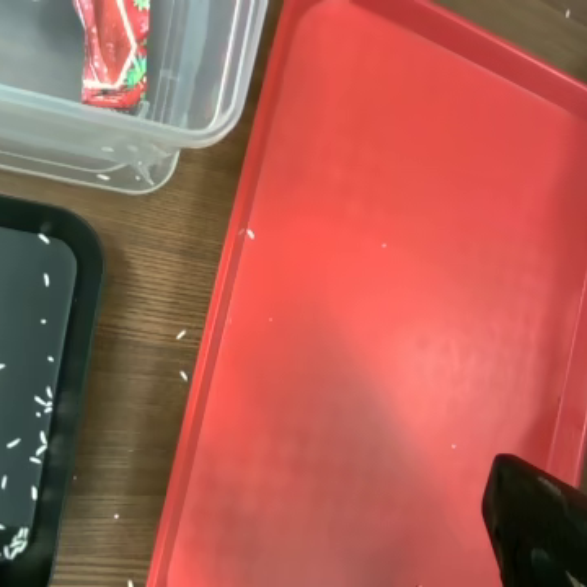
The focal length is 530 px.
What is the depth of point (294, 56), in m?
0.309
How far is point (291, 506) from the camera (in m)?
0.314
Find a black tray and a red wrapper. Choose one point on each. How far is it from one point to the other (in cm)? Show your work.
Black tray: pixel (77, 328), depth ≈ 26.8 cm
Red wrapper: pixel (113, 51), depth ≈ 25.7 cm
Gap across the image ≈ 13.7 cm
Depth gap = 26.8 − 25.7 = 1.1 cm
Straight-line distance = √(gap across the image² + depth gap²) = √(13.7² + 1.1²) = 13.7 cm
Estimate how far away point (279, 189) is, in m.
0.308
